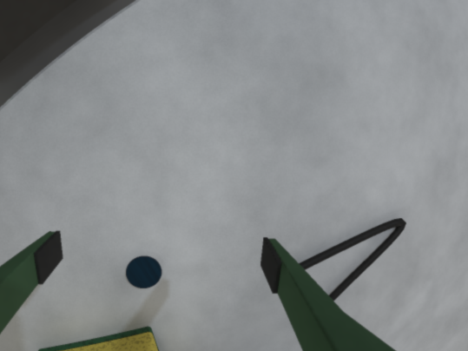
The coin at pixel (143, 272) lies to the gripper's left.
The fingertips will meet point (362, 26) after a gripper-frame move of 13.7 cm to the right, 12.4 cm up and 10.1 cm forward.
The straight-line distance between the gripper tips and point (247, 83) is 12.2 cm.
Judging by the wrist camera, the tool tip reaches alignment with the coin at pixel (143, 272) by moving down.
